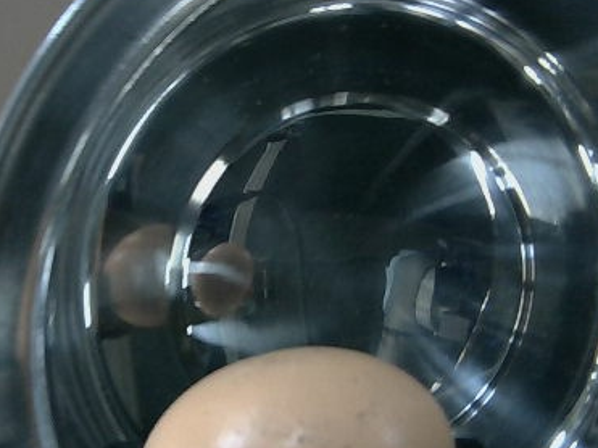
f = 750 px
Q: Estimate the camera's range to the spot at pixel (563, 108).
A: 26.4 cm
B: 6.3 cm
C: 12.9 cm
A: A
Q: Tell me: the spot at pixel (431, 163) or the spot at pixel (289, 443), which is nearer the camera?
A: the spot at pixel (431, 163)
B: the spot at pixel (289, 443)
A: B
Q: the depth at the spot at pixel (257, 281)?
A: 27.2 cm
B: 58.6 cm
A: A
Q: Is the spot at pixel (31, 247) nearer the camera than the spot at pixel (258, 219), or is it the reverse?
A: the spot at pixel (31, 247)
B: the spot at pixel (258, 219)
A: A
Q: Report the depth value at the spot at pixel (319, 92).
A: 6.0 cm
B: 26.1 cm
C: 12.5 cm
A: B
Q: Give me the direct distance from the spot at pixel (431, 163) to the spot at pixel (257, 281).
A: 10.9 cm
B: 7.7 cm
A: B
